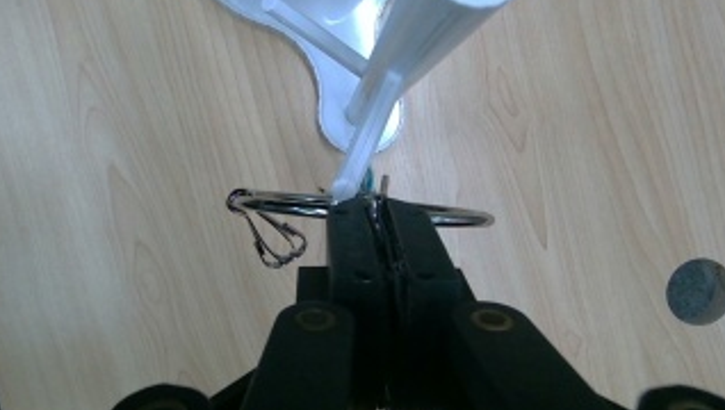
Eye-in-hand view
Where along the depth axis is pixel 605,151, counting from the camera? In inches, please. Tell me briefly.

Relative to the camera, pixel 605,151 sits at a depth of 14.3 in.

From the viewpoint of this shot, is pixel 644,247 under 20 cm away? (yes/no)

no

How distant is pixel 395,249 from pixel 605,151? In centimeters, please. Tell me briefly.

Measured point to point, pixel 605,151 and pixel 395,249 are 32.2 cm apart.

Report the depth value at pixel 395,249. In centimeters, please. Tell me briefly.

Pixel 395,249 has a depth from the camera of 9.2 cm.

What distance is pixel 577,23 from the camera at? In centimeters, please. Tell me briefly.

In this image, the depth of pixel 577,23 is roughly 35.6 cm.

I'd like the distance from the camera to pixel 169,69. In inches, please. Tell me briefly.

The camera sees pixel 169,69 at a depth of 13.0 in.

